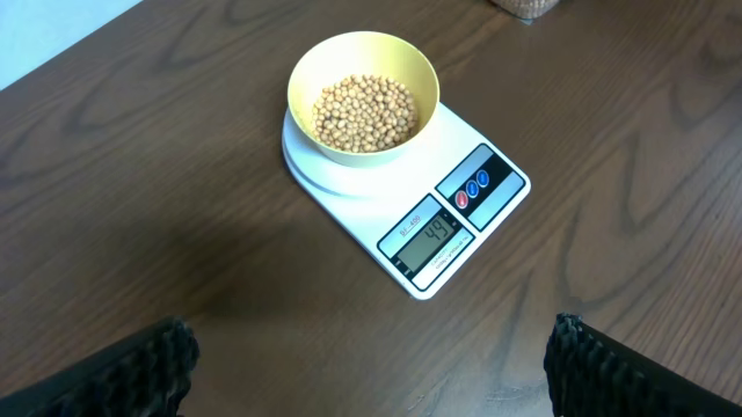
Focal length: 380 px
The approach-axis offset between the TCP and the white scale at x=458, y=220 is 8 inches.
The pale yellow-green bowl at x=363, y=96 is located 11 inches from the end effector's fingertips.
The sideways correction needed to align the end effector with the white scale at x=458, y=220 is 3 inches right.
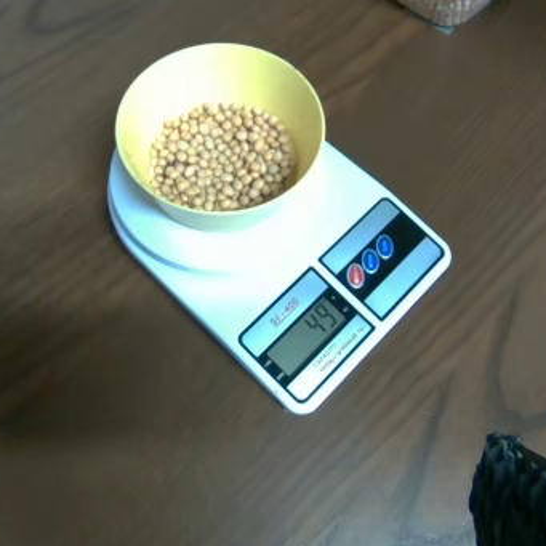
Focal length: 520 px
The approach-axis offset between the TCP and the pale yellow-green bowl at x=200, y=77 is 11 inches.
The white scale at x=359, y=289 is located 10 inches from the end effector's fingertips.
